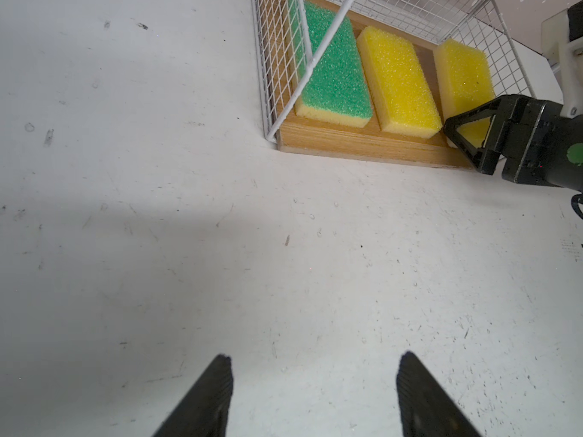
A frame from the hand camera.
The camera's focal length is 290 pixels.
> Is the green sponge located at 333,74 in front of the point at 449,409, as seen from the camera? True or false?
False
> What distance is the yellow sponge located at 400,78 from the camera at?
Maybe 286mm.
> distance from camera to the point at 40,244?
Close to 166mm.
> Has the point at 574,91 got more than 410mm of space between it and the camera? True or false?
False
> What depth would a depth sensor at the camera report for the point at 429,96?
Approximately 297mm.
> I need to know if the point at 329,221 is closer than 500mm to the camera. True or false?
True
